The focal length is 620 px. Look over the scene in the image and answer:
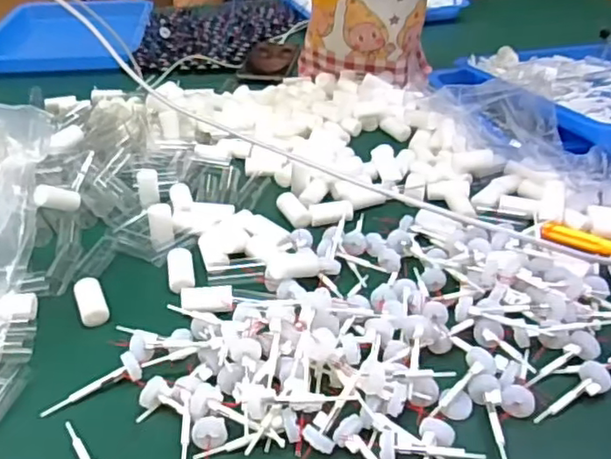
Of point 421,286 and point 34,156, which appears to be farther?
point 421,286

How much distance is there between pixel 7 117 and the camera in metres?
0.44

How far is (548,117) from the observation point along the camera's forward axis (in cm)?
55.8

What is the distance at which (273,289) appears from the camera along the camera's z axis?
1.656 feet

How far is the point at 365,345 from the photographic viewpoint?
43.9cm

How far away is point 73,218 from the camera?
58.5 cm

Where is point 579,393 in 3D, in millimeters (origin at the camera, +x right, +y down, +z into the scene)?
(182, 108, 426)

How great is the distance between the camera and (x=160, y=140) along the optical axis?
2.256 feet

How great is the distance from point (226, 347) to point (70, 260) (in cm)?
19.4

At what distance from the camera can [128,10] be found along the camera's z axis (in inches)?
44.18

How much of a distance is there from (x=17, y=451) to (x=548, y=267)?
42.2cm

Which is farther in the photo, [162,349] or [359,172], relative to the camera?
[359,172]

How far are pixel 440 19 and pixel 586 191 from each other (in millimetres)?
676

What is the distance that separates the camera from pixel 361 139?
0.78 metres

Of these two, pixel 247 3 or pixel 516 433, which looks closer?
pixel 516 433

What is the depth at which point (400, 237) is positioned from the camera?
0.56 meters

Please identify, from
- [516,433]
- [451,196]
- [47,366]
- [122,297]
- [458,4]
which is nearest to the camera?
[516,433]

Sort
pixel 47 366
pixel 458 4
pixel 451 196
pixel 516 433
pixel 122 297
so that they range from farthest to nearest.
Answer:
1. pixel 458 4
2. pixel 451 196
3. pixel 122 297
4. pixel 47 366
5. pixel 516 433

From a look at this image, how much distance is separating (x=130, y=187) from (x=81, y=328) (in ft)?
0.60

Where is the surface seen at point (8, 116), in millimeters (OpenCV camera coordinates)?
(-218, -83, 438)

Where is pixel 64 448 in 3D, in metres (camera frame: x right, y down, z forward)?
(-0.151, 0.136, 0.388)

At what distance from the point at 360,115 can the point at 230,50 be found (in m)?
0.34

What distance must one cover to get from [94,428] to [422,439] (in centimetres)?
20.8
